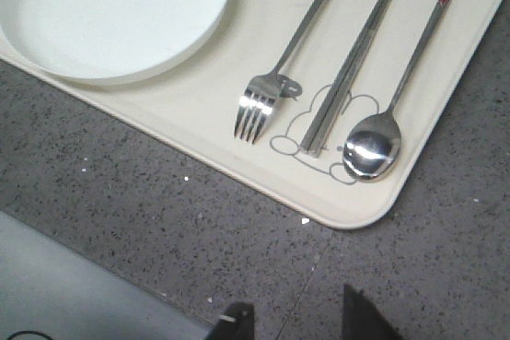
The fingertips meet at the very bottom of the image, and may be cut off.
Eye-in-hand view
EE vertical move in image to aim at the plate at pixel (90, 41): Up
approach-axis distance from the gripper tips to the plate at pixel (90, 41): 11 inches
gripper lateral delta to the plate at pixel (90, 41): Left by 6 inches
